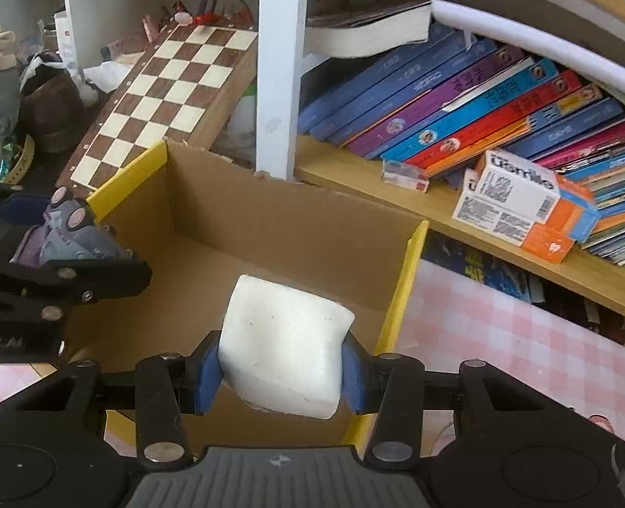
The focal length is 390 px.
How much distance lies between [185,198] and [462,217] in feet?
0.950

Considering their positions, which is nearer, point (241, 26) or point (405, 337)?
point (405, 337)

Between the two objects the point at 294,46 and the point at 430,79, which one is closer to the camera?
the point at 294,46

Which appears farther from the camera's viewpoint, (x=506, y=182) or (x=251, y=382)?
(x=506, y=182)

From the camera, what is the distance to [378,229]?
0.297 m

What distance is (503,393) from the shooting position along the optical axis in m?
0.075

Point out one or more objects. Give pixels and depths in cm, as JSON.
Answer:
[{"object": "bookshelf", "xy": [498, 123], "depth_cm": 37.1}, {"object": "pink checked table mat", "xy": [524, 347], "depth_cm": 35.1}, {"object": "white foam block", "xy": [284, 344], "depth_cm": 13.0}, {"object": "truck", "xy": [72, 233], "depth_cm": 14.6}]

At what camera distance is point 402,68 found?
1.253 ft

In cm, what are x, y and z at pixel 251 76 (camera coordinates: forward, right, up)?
(43.2, -7.1, 21.5)

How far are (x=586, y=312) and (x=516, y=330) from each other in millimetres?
238

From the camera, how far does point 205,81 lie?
1.279 ft

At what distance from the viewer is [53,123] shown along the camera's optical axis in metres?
0.371

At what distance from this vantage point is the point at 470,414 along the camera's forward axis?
0.068 meters

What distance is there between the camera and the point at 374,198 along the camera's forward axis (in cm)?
42.2

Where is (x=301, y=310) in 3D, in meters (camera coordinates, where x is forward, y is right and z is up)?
(0.137, -0.004, -0.020)

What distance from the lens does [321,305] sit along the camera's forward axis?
0.139 m

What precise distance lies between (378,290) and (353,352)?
22.7 centimetres

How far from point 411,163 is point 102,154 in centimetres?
35.9
